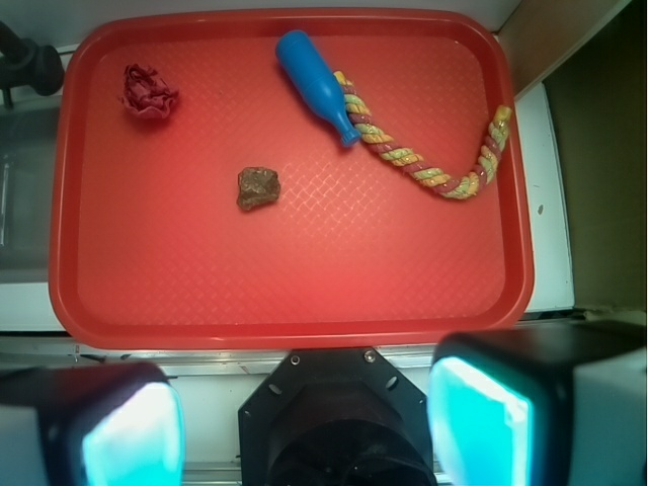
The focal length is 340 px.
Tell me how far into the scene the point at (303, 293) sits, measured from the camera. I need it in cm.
27.8 centimeters
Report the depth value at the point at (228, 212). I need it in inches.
11.2 inches
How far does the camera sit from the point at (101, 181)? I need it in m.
0.286 meters
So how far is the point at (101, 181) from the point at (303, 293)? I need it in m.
0.202 meters
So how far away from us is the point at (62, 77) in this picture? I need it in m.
0.296 meters
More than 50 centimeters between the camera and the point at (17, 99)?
no
